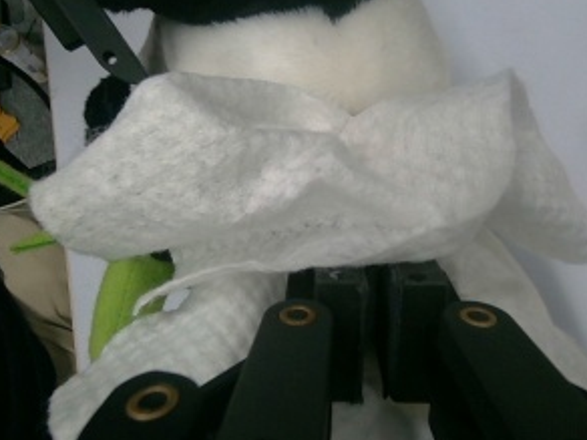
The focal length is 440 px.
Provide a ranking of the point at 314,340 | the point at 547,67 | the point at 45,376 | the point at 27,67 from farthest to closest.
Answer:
the point at 27,67
the point at 45,376
the point at 547,67
the point at 314,340

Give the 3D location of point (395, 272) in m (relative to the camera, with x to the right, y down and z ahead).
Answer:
(0.019, 0.010, 0.081)

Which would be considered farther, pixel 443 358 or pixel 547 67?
pixel 547 67

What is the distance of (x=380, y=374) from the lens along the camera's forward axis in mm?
85

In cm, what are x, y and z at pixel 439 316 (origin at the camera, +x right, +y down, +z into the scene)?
(2.5, 1.7, 7.5)

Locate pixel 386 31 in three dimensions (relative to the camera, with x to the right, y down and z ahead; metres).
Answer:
(0.030, -0.061, 0.139)

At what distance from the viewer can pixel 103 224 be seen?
8.5 centimetres

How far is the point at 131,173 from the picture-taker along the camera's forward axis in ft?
0.263

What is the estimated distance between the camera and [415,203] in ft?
0.262

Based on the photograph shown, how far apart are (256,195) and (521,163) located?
52mm

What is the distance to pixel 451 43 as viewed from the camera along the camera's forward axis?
25.2cm

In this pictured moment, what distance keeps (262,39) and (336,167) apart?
74 mm

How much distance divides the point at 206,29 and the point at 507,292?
116mm

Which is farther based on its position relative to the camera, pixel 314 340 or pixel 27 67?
pixel 27 67

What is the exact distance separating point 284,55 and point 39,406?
1.063 feet

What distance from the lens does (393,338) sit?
77 mm

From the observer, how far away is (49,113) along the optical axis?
3.715ft

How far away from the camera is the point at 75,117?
0.278 m

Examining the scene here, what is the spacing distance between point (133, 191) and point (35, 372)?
323mm

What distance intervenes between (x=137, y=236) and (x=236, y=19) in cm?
8.2

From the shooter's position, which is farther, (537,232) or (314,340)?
(537,232)

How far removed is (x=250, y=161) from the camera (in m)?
0.081

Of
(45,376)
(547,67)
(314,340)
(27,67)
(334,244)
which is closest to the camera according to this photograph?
(314,340)
